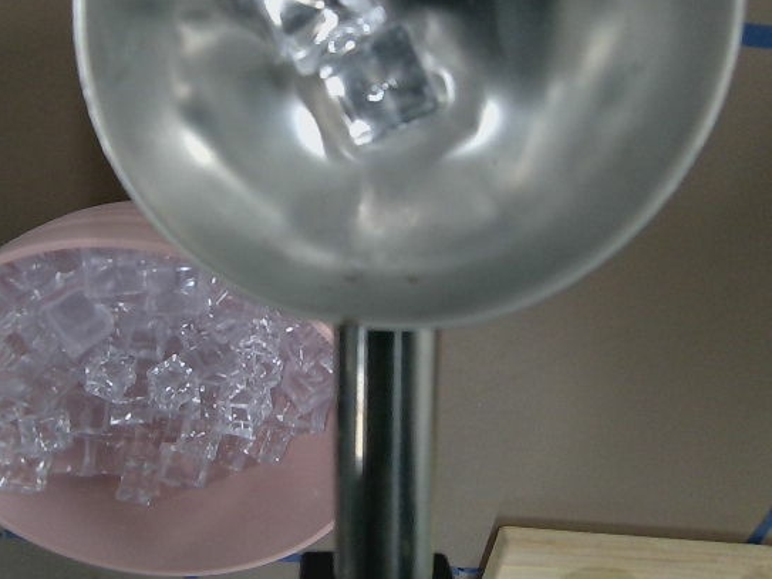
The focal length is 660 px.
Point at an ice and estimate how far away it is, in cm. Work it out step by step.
Pixel: (378, 84)
Endpoints: (337, 105), (422, 64)
Size in pixels = sqrt((422 - 337)^2 + (105 - 64)^2) = 94 px
Real size: about 1.9 cm
Depth = focal length * real size / size in pixels = 660 * 1.9 / 94 = 13.3 cm
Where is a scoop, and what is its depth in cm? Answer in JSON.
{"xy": [570, 24], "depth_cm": 13.7}
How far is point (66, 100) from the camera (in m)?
0.302
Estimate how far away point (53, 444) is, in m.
0.320
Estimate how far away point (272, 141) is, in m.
0.138
